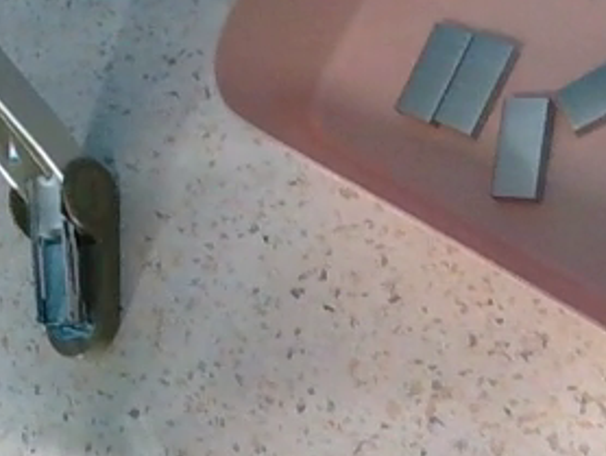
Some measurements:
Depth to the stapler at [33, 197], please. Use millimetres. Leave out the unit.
290
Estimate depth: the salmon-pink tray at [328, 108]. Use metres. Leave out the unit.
0.266
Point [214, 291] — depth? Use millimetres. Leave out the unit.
274
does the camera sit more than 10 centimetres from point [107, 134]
yes
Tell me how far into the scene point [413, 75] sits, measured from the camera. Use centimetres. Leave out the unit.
24.8
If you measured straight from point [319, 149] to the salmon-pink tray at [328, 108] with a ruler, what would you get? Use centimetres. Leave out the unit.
1.4
